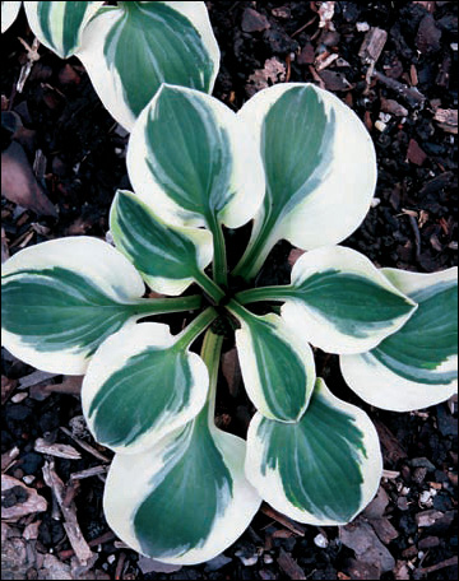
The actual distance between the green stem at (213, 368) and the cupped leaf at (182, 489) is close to 0.053 m.
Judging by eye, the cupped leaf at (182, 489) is 0.441 m from the camera.
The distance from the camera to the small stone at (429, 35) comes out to 0.508 m.
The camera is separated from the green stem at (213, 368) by 0.467 m.
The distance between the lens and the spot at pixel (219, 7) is 0.505 m.
